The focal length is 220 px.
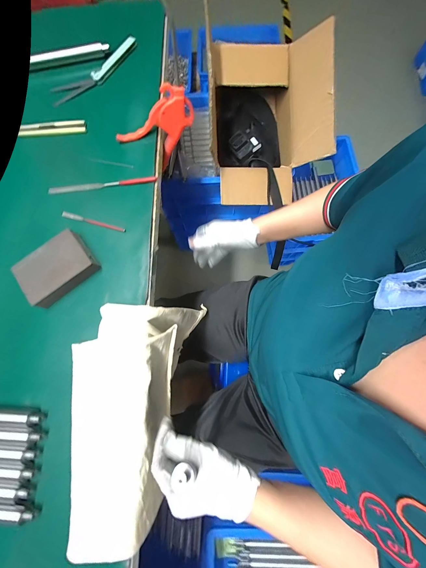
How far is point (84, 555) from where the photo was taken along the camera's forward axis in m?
0.241

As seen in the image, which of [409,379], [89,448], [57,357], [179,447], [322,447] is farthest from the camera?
[57,357]

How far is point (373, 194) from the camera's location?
0.196 metres

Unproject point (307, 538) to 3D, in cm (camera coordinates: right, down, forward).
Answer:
(10.4, 27.9, 24.3)

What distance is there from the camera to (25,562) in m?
0.291

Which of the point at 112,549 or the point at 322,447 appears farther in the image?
the point at 112,549

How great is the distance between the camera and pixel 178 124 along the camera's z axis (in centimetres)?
35.2

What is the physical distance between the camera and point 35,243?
13.92 inches

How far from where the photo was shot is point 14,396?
29.1cm

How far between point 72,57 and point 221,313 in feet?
1.795

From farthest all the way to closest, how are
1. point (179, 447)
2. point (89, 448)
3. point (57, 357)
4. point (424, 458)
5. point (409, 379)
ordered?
point (57, 357) → point (89, 448) → point (179, 447) → point (409, 379) → point (424, 458)

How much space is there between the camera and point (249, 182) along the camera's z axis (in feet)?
1.841

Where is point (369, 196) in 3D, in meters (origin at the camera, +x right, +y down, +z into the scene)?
(0.141, -0.079, 0.199)

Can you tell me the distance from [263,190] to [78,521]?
657 millimetres

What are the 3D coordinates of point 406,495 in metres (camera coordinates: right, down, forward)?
(0.130, 0.141, 0.148)

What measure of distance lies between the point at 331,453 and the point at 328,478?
0.86 inches

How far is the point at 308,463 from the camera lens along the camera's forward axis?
19.9cm

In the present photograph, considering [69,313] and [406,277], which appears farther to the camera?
[69,313]

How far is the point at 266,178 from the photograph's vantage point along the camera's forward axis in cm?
56.0

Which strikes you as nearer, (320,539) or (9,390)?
(320,539)

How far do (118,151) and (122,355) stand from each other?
32.5 cm

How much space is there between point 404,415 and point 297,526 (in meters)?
0.204

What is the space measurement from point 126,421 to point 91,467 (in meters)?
0.063
